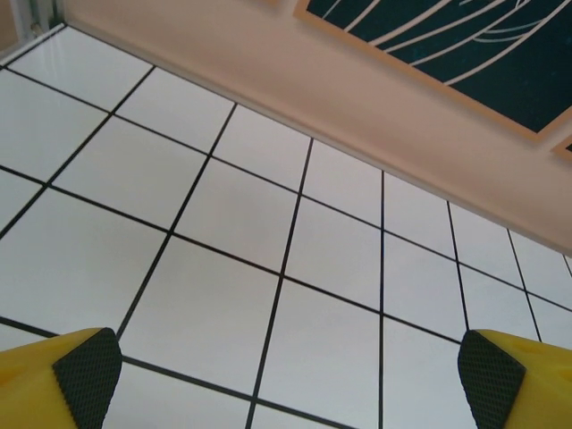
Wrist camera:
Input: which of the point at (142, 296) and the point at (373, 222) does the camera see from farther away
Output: point at (373, 222)
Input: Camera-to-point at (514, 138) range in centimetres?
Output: 42.4
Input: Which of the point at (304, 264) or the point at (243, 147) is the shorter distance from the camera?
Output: point at (304, 264)
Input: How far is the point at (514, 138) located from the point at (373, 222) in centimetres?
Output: 21.1
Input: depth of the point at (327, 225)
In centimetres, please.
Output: 35.8
